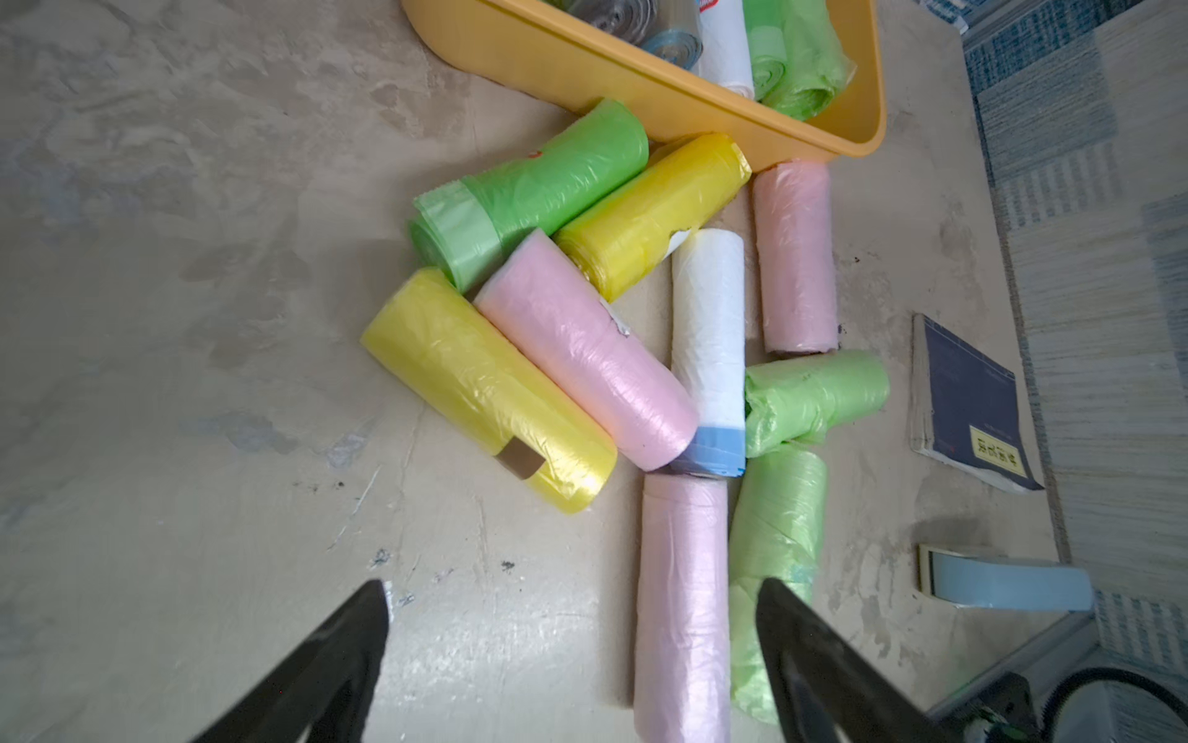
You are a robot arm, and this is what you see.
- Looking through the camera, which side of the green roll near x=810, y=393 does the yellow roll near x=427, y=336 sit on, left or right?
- left
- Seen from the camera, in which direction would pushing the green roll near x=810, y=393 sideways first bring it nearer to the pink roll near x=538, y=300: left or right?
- left
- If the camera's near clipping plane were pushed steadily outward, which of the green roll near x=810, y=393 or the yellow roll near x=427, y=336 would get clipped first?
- the yellow roll
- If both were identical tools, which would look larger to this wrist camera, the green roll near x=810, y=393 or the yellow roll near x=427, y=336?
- the yellow roll
